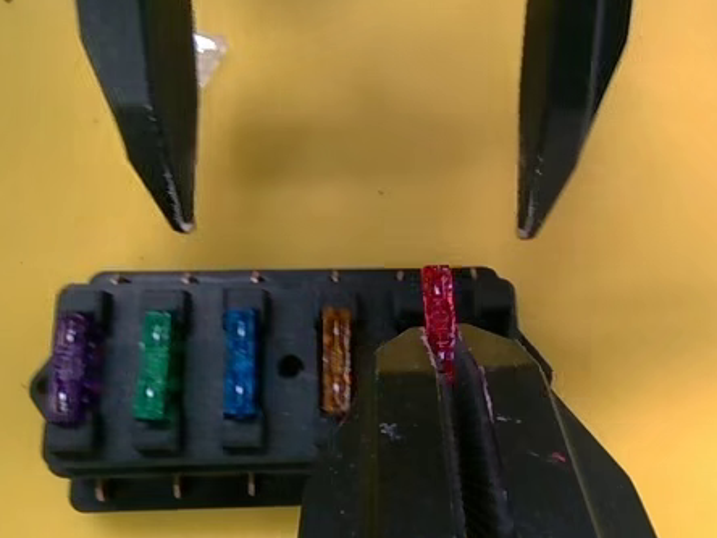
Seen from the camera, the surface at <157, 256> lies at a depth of sixteen centimetres.
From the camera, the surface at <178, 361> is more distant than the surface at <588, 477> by seven centimetres.
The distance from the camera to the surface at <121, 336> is thirteen centimetres.
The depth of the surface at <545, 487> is six centimetres.
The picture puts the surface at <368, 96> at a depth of seventeen centimetres.
